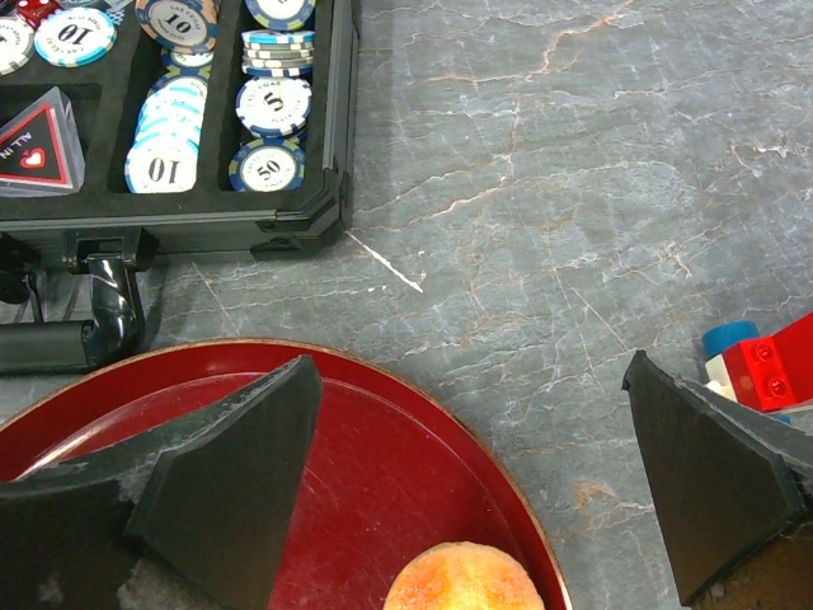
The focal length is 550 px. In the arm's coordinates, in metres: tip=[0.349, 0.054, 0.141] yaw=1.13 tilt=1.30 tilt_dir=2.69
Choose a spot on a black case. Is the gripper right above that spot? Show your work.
Black case: at (98, 231)
Where the gripper would land: (468, 438)
Offset right in the picture ≈ -0.174 m
Offset up in the picture ≈ 0.089 m
Picture right, in the arm's axes = (cos(yaw), sin(yaw)) = (cos(1.13), sin(1.13)) = (0.427, 0.904)
Picture up, in the arm's axes = (-sin(yaw), cos(yaw)) = (-0.904, 0.427)
Move = offset right × picture right + offset up × picture up = -0.174 × (0.427, 0.904) + 0.089 × (-0.904, 0.427) = (-0.155, -0.119) m
Target = tip + move = (0.349, 0.054) + (-0.155, -0.119) = (0.194, -0.065) m
Length of the move = √((-0.155)² + (-0.119)²) = 0.195 m
Lined up (within 0.02 m)? 0.195 ≥ 0.02, so no
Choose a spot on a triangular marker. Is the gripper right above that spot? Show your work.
Triangular marker: at (27, 164)
Where the gripper would land: (468, 438)
Offset right in the picture ≈ -0.216 m
Offset up in the picture ≈ 0.126 m
Picture right, in the arm's axes = (cos(yaw), sin(yaw)) = (cos(1.13), sin(1.13)) = (0.427, 0.904)
Picture up, in the arm's axes = (-sin(yaw), cos(yaw)) = (-0.904, 0.427)
Move = offset right × picture right + offset up × picture up = -0.216 × (0.427, 0.904) + 0.126 × (-0.904, 0.427) = (-0.206, -0.141) m
Target = tip + move = (0.349, 0.054) + (-0.206, -0.141) = (0.143, -0.087) m
Length of the move = √((-0.206)² + (-0.141)²) = 0.250 m
Lined up (within 0.02 m)? 0.250 ≥ 0.02, so no
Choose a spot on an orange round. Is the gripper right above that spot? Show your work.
Orange round: at (464, 577)
Where the gripper would land: (468, 438)
Offset right in the picture ≈ -0.001 m
Offset up in the picture ≈ -0.056 m
Picture right, in the arm's axes = (cos(yaw), sin(yaw)) = (cos(1.13), sin(1.13)) = (0.427, 0.904)
Picture up, in the arm's axes = (-sin(yaw), cos(yaw)) = (-0.904, 0.427)
Move = offset right × picture right + offset up × picture up = -0.001 × (0.427, 0.904) + (-0.056) × (-0.904, 0.427) = (0.050, -0.025) m
Target = tip + move = (0.349, 0.054) + (0.050, -0.025) = (0.399, 0.029) m
Length of the move = √(0.050² + (-0.025)²) = 0.056 m
Lined up (within 0.02 m)? 0.056 ≥ 0.02, so no
